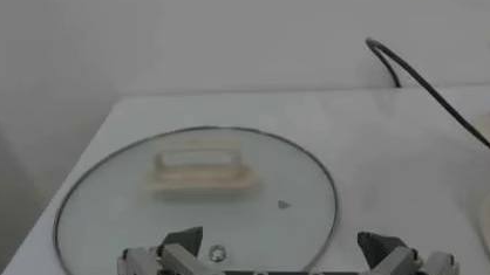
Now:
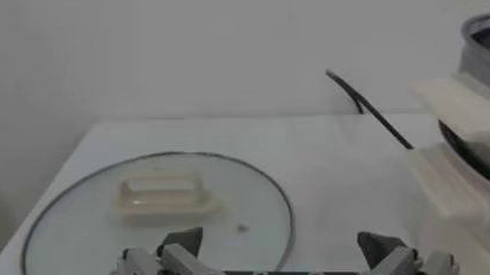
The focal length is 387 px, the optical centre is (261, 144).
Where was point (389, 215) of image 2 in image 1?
[441, 192]
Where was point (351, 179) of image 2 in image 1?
[395, 154]
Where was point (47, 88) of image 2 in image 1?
[72, 62]
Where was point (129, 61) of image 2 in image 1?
[156, 32]
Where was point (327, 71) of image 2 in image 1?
[367, 40]
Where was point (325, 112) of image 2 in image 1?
[361, 87]
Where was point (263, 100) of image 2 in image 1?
[296, 73]
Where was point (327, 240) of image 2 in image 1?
[376, 217]
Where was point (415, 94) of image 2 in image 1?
out of view
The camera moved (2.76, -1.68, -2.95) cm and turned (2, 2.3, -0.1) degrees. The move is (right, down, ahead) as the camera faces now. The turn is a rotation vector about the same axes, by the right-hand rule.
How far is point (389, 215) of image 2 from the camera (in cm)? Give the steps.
In image 1: (441, 192)
Lens distortion: small
Corrected for the turn = (441, 192) rotated by (-2, -2.3, 0.1) degrees = (423, 205)
Shift in x = 423 - 389 = 34 px
Pixels from centre = 423 - 261 = 162 px
Depth = (focal length · move right - pixels from centre · move ahead) / shift = (387 · 2.76 - 162 · (-2.95)) / 34 = (1068.12 - (-477.9)) / 34 = 1546.02 / 34 = 45.5 cm
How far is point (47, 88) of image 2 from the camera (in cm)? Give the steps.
In image 1: (72, 62)
Lens distortion: small
Corrected for the turn = (72, 62) rotated by (-2, -2.3, 0.1) degrees = (54, 74)
Shift in y = 74 - 88 = -14 px
Pixels from centre = 74 - 144 = -70 px
Depth = (focal length · move down - pixels from centre · move ahead) / shift = (387 · (-1.68) - (-70) · (-2.95)) / (-14) = (-650.16 - 206.5) / (-14) = -856.66 / (-14) = 61.2 cm
